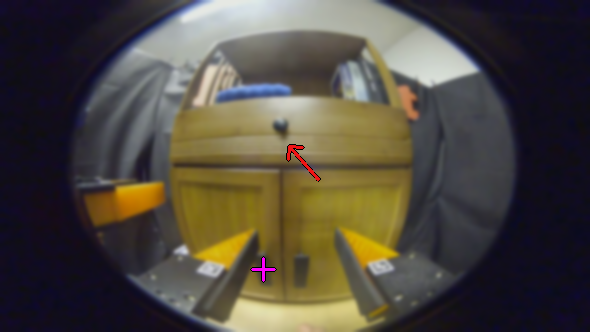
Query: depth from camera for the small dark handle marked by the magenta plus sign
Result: 228 mm.
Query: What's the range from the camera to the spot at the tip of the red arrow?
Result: 238 mm.
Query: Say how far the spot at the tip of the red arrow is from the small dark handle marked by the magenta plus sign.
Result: 274 mm.
